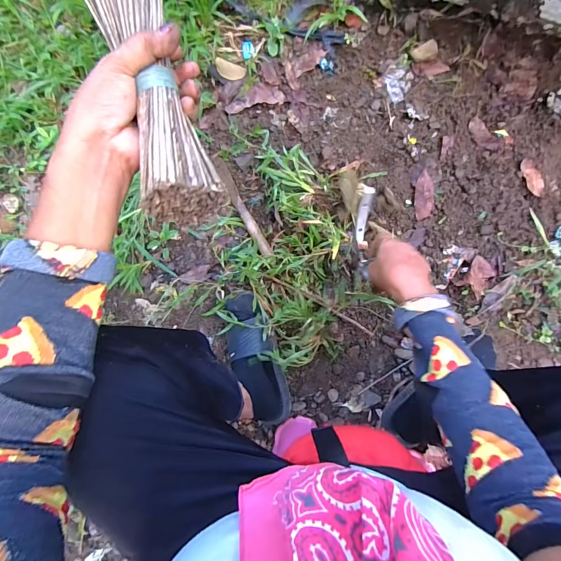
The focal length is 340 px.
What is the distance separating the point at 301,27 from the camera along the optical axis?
2.346 ft

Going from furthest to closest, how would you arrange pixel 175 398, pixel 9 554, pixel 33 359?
pixel 175 398
pixel 33 359
pixel 9 554

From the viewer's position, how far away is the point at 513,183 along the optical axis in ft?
2.152

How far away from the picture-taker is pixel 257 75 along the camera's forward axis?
709mm

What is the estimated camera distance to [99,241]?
0.861ft

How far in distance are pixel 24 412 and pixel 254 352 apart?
1.397 ft

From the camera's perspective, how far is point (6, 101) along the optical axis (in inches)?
30.18

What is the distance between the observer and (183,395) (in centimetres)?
40.3

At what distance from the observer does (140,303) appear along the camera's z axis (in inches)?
29.38

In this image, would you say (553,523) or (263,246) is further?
(263,246)

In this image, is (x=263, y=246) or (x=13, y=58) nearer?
(x=263, y=246)

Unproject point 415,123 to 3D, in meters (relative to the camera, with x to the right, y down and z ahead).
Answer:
(0.277, -0.326, 0.688)

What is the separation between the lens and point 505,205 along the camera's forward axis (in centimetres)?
66.0

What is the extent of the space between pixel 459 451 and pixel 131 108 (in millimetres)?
424

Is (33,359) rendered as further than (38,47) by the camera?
No

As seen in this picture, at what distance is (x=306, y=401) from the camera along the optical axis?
2.301 ft

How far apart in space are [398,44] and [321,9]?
0.614ft

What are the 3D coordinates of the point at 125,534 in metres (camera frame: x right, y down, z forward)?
(-0.152, 0.246, 0.338)

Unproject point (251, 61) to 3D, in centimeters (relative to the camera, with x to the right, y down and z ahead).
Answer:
(-6.6, -48.6, 71.6)

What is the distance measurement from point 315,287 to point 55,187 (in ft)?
1.619

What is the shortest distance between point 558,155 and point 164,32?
75.5 cm

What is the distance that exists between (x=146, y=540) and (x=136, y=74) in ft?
1.416

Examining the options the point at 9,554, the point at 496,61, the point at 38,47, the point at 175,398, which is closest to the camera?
the point at 9,554
